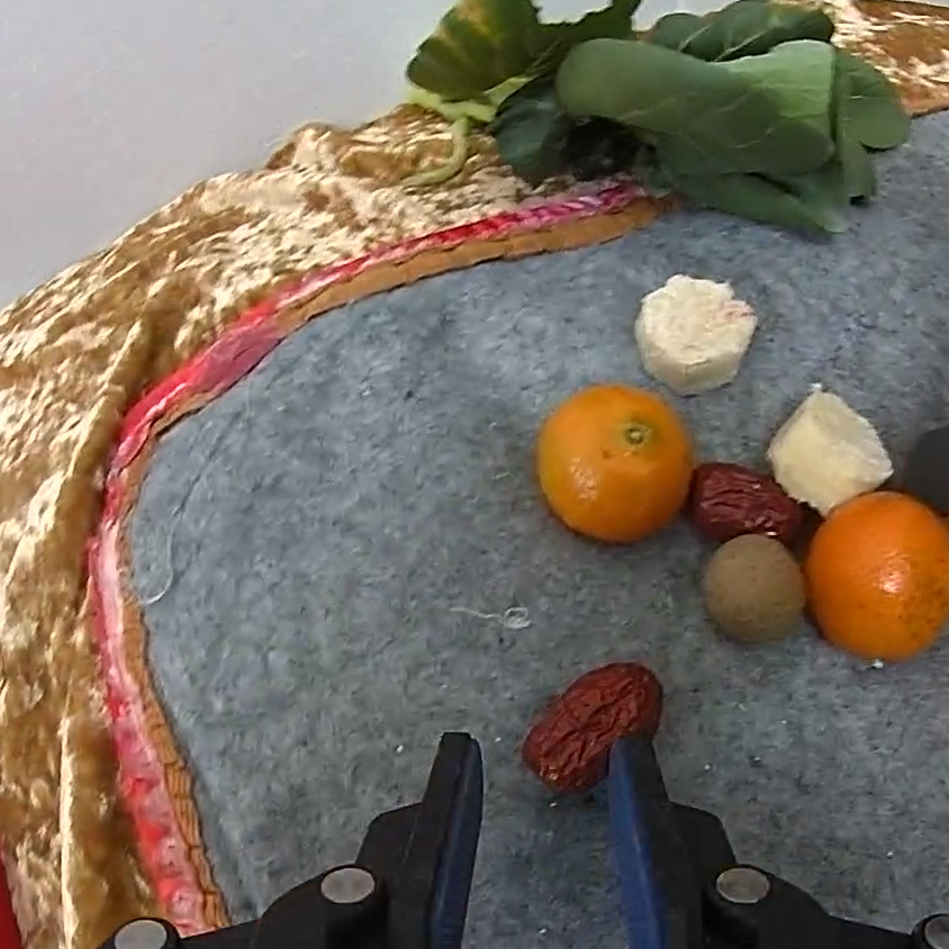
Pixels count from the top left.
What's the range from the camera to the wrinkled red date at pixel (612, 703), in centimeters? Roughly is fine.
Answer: The camera is 13 cm from the wrinkled red date at pixel (612, 703).
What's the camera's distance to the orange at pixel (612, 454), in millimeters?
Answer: Depth: 139 mm.
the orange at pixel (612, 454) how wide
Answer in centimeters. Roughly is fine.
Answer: 3 cm or so.
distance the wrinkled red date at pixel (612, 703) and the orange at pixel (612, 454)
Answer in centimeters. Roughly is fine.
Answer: approx 5 cm
